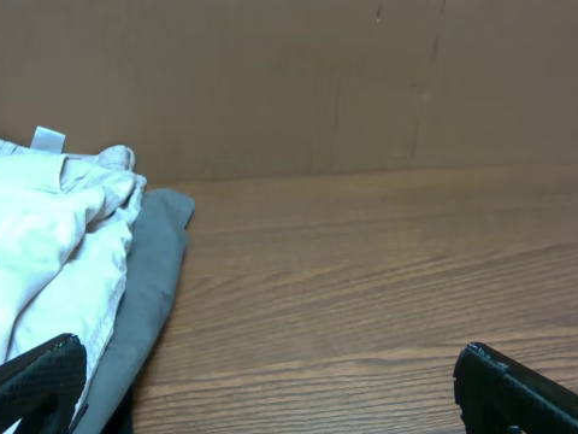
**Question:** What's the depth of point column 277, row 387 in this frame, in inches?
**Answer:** Around 11.4 in.

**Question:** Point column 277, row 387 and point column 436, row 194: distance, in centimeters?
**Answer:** Around 41.8 cm, point to point.

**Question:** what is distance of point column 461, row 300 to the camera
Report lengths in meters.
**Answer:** Roughly 0.387 m.

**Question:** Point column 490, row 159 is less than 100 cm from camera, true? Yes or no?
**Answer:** Yes

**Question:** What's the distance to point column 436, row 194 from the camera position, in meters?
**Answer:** The depth is 0.600 m.

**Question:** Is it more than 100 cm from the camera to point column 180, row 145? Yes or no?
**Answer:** No

